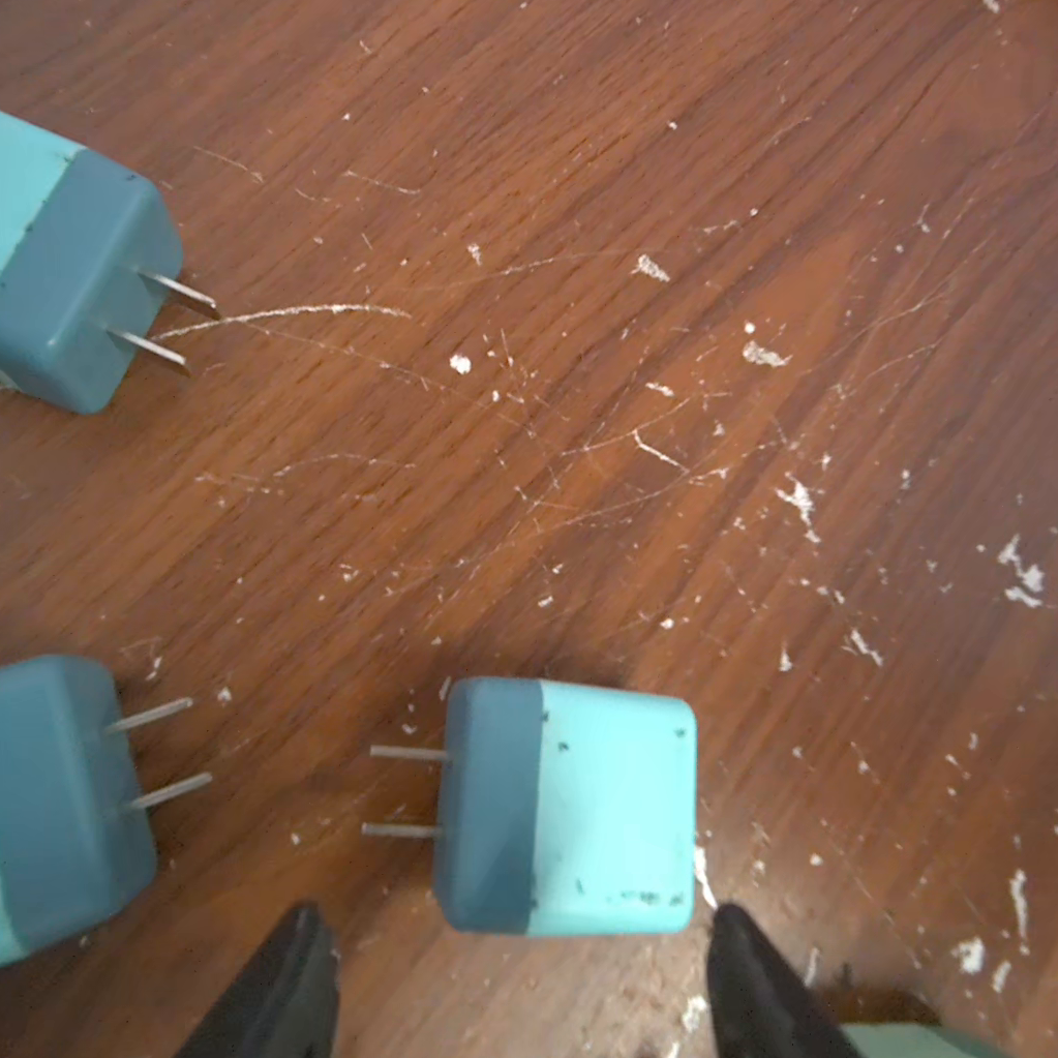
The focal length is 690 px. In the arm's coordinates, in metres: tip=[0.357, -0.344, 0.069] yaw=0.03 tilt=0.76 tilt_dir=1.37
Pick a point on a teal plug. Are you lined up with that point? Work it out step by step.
Teal plug: pixel (562, 804)
Where the gripper would land if lowered straight down: (481, 882)
Offset right in the picture ≈ 0.013 m
Offset up in the picture ≈ 0.012 m
Picture right, in the arm's axes = (cos(yaw), sin(yaw)) = (cos(0.03), sin(0.03)) = (1.000, 0.030)
Picture up, in the arm's axes = (-sin(yaw), cos(yaw)) = (-0.030, 1.000)
Move = offset right * picture right + offset up * picture up = 0.013 * (1.000, 0.030) + 0.012 * (-0.030, 1.000) = (0.013, 0.012) m
Target = tip + move = (0.357, -0.344) + (0.013, 0.012) = (0.370, -0.332) m
Distance to move = sqrt(0.013^2 + 0.012^2) = 0.018 m
Lined up (within 0.02 m)? 0.018 < 0.02, so yes
